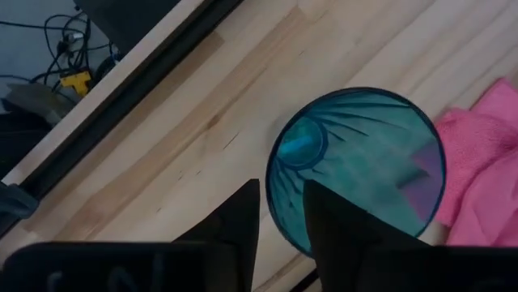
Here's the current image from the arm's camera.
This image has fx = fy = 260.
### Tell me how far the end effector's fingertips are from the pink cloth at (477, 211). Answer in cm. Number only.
29.3

